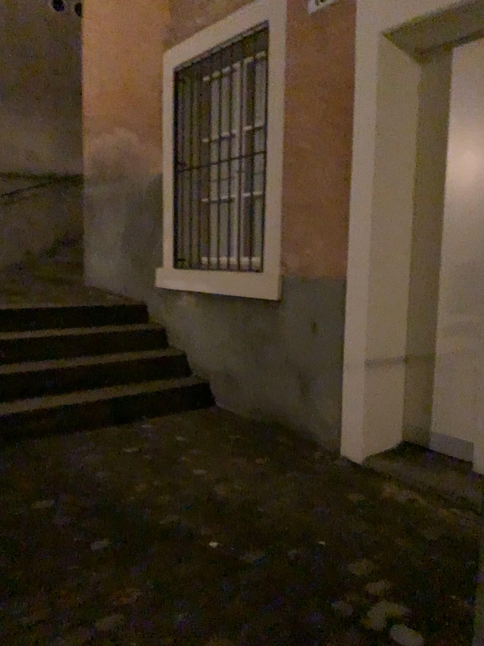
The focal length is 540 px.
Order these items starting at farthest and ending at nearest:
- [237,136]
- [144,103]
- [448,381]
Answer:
[144,103] → [237,136] → [448,381]

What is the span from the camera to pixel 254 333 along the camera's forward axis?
10.9ft

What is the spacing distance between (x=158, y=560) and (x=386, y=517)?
36.0 inches

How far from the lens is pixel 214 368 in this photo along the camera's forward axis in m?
3.68

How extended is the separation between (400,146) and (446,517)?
1.73m

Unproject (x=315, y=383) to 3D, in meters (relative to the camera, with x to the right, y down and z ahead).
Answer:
(0.40, 0.36, 2.90)

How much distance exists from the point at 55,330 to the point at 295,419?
1809 mm

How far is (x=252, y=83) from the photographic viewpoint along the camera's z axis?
11.7 feet

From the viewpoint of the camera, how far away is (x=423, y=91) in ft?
8.63

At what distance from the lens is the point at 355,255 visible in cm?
263

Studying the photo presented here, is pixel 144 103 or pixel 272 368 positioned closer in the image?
pixel 272 368

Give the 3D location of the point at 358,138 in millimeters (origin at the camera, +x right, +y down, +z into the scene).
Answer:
(557, -843, 2570)

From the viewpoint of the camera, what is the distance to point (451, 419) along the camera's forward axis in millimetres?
2645

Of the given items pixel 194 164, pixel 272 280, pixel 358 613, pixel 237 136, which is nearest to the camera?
pixel 358 613

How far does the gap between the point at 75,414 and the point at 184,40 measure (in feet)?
8.83

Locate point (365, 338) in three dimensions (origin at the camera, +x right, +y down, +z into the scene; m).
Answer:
(0.62, 0.11, 2.69)

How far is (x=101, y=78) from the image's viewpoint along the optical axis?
453 cm

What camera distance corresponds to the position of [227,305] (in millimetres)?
3514

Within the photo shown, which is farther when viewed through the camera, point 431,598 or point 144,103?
point 144,103

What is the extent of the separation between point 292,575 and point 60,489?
110 cm

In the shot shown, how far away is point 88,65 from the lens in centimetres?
458

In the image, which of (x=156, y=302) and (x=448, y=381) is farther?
(x=156, y=302)

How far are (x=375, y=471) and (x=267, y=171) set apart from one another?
1.74 m
